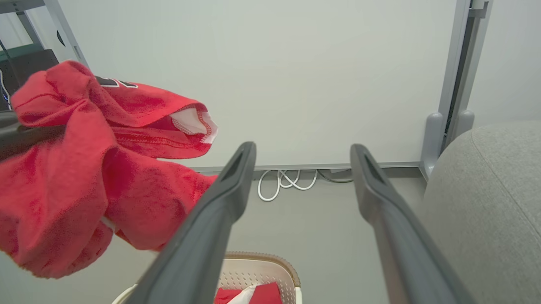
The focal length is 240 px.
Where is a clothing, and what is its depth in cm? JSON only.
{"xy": [88, 176], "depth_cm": 11.9}
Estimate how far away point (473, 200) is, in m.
0.299
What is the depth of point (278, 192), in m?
0.786
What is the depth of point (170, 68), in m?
0.637
